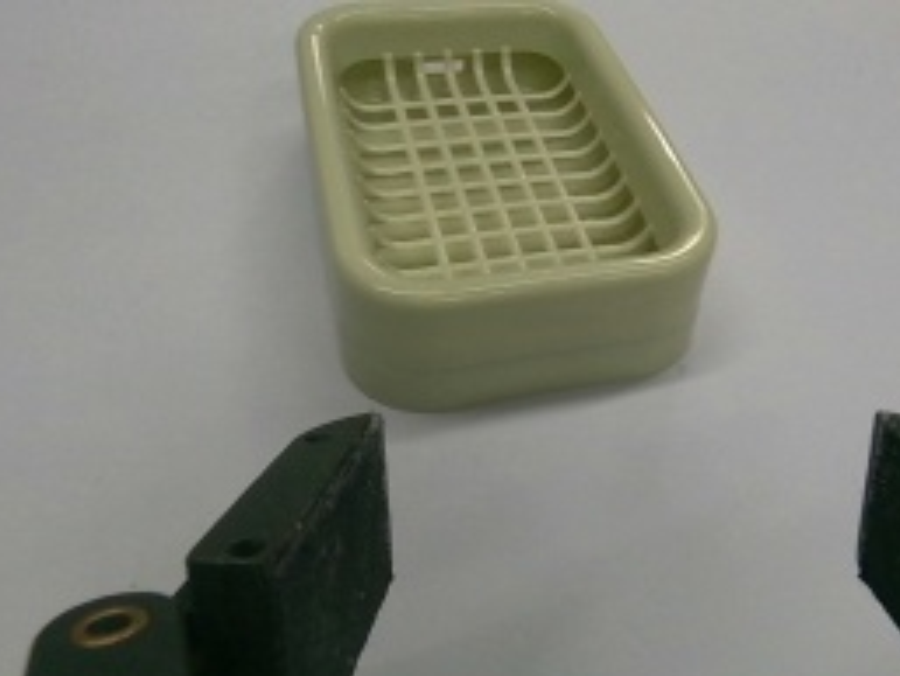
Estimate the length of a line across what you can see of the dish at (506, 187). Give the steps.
True span ≈ 8.3 cm
Edges: (327, 218), (681, 165)
Span in pixels = √((681 - 327)² + (218 - 165)²) = 358 px
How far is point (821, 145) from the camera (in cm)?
24.9
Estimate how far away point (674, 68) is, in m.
0.270
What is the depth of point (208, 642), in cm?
6.8
